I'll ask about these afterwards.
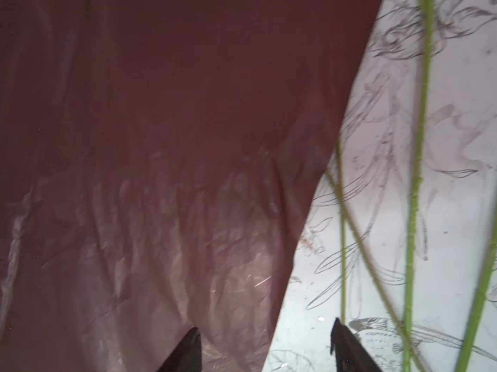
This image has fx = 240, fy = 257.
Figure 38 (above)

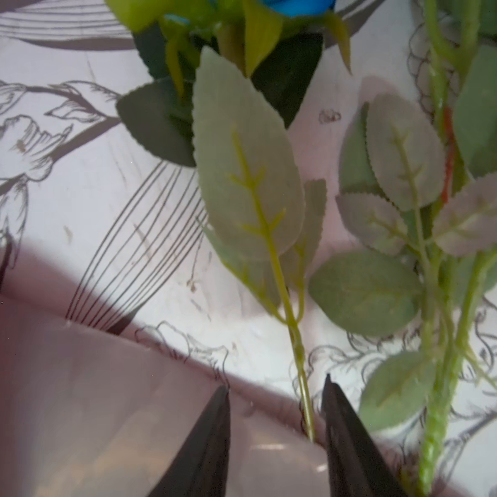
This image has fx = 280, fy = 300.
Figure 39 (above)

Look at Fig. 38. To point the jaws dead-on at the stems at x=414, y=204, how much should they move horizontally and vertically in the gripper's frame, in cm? Before approaching the stems at x=414, y=204, the arm must first move 11.5 centimeters right and 0.6 centimeters up.
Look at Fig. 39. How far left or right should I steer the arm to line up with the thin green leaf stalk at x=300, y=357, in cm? The TCP must translate sideways to align with the thin green leaf stalk at x=300, y=357, by 1.1 centimeters right.
